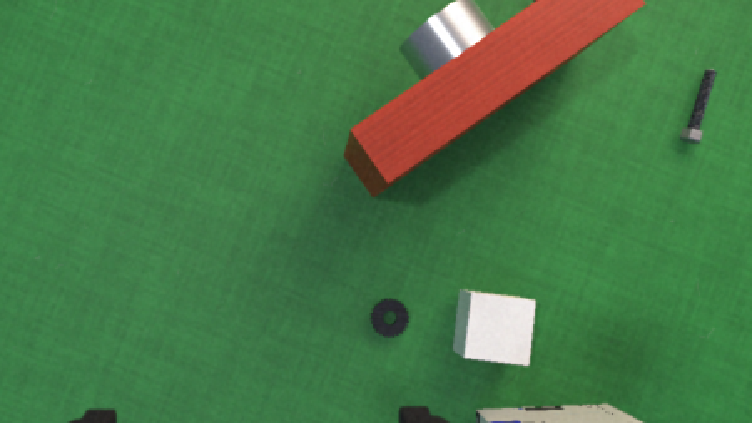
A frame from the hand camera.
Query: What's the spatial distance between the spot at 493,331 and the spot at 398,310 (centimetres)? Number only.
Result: 6.5
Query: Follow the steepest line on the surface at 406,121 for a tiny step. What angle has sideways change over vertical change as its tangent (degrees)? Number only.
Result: 90
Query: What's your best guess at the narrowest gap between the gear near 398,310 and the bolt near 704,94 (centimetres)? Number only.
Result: 21.6
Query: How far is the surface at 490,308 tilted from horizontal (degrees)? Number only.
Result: 0
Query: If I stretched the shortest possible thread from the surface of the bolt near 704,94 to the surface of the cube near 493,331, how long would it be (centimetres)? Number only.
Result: 15.2
